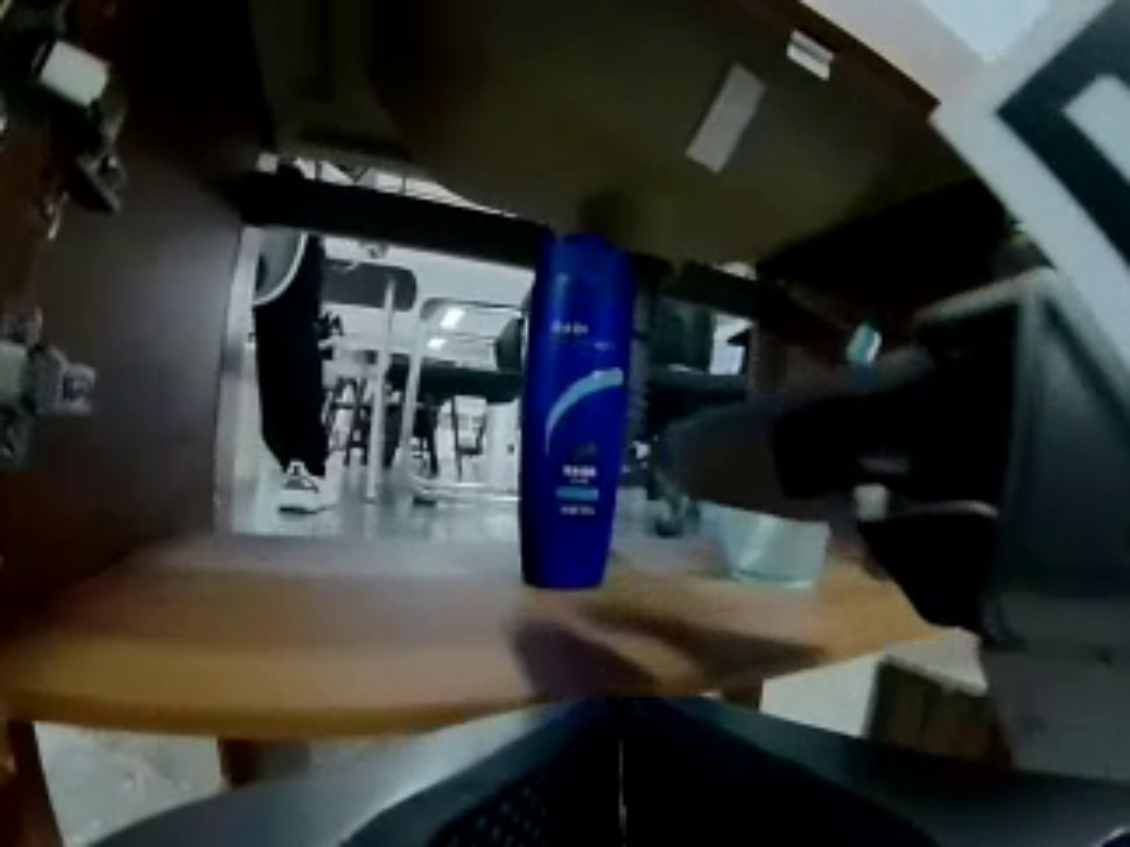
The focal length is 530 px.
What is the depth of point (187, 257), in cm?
26.9
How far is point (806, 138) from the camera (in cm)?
30.3
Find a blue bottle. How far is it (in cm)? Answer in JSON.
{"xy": [585, 292], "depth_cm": 26.5}
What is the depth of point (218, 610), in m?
0.187
